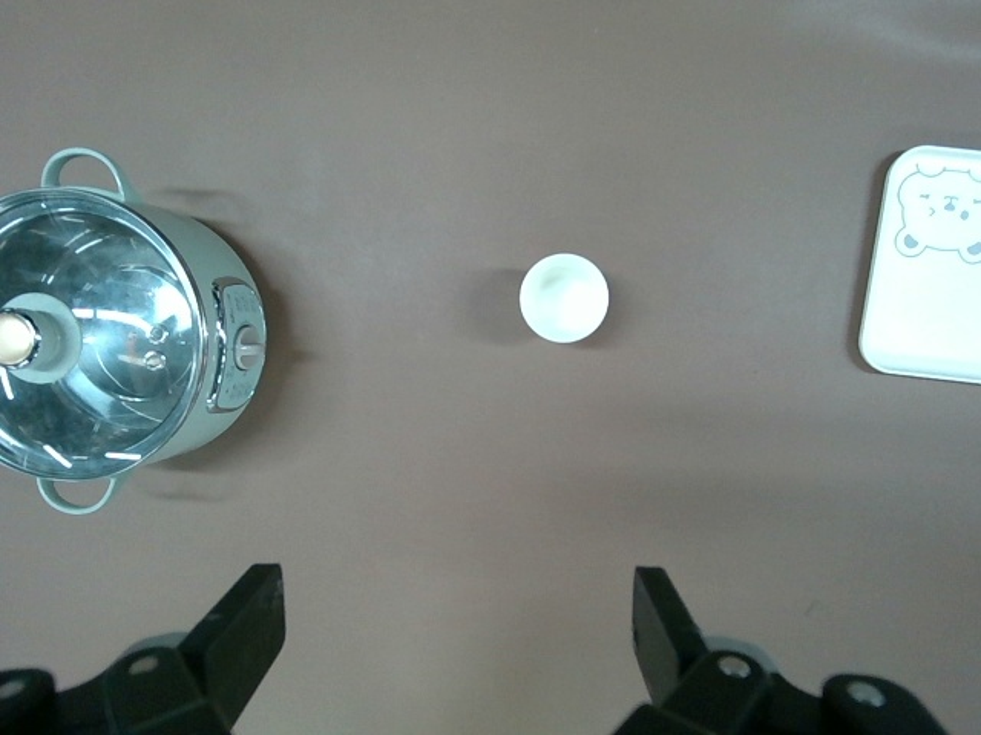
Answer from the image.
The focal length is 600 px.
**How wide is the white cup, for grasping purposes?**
Something like 0.077 metres.

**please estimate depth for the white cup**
The depth is 0.538 metres.

